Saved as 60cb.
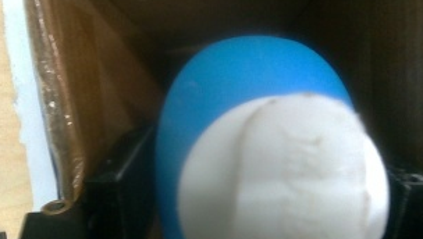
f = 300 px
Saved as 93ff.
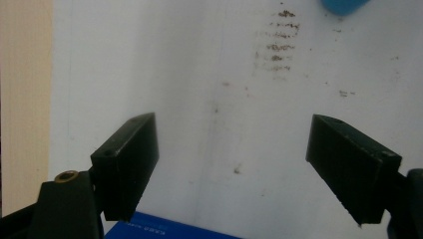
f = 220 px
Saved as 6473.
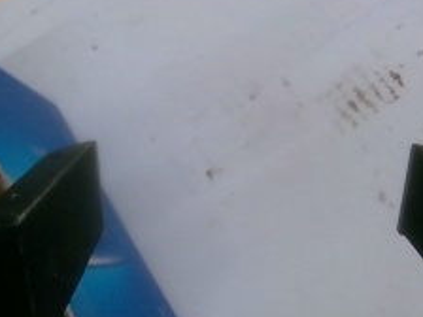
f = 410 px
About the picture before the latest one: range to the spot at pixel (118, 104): 26.0 centimetres.
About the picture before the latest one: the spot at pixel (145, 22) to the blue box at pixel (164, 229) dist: 24.6 centimetres.
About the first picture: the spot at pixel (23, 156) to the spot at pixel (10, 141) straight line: 1.6 centimetres.
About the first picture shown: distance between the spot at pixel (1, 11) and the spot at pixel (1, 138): 10.1 centimetres.
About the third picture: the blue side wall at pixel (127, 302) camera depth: 25.8 centimetres.
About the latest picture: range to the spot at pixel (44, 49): 36.7 centimetres.
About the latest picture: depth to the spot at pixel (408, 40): 35.2 centimetres.
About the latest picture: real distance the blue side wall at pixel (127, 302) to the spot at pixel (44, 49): 24.0 centimetres.
